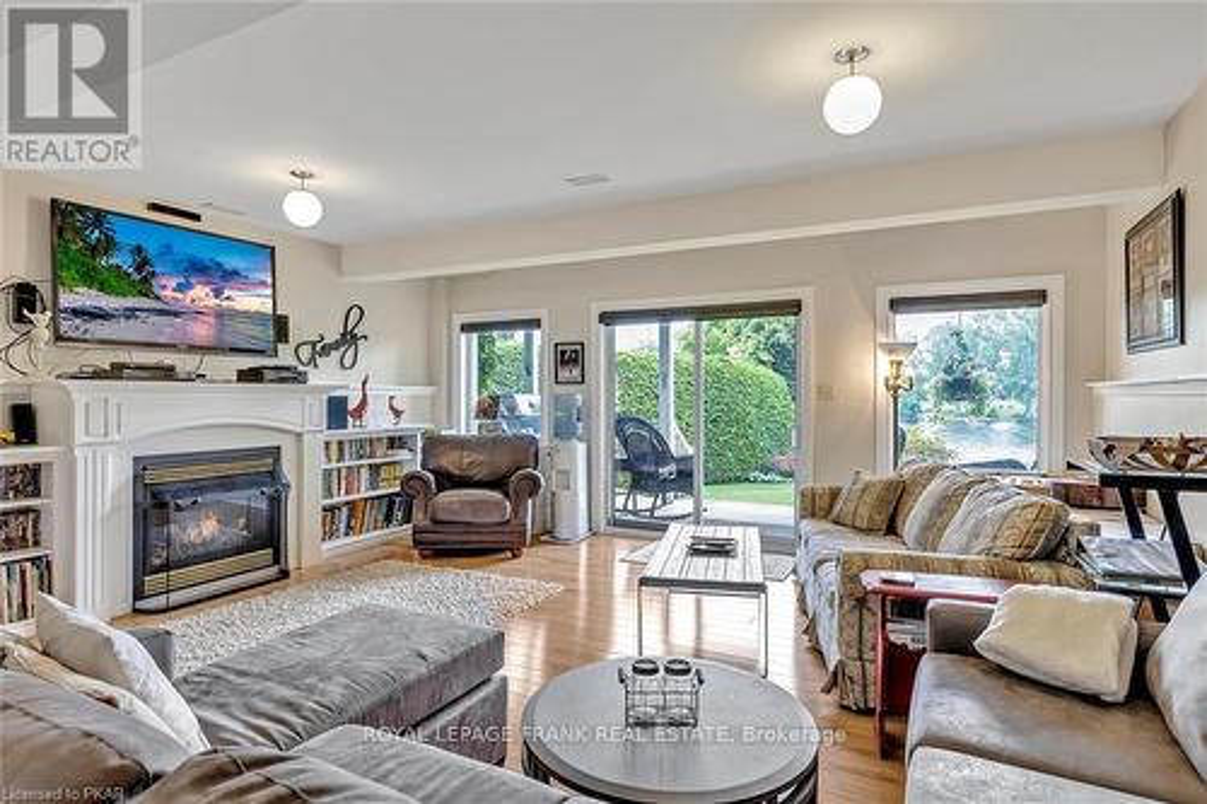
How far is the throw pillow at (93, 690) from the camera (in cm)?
120.2
